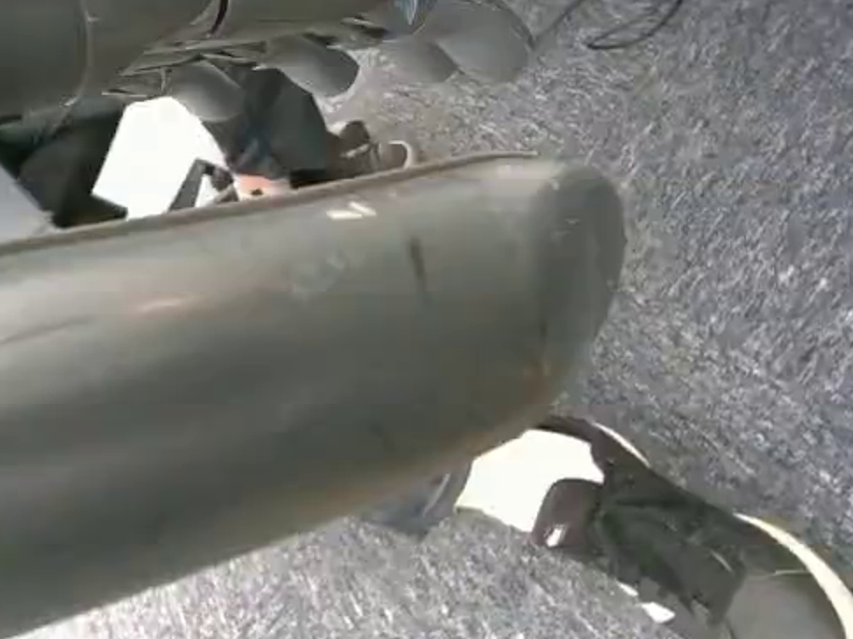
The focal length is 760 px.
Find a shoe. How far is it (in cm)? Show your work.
Pixel: (723, 576)
Edge pixels: (644, 607), (704, 502)
Apparent size = sqrt((704 - 644)**2 + (607 - 502)**2) = 121 px
Actual size ~ 8.4 cm
Depth = focal length * actual size / apparent size = 760 * 8.4 / 121 = 52.8 cm
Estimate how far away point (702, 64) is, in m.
0.73
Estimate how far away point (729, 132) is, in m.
0.68
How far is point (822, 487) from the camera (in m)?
0.52
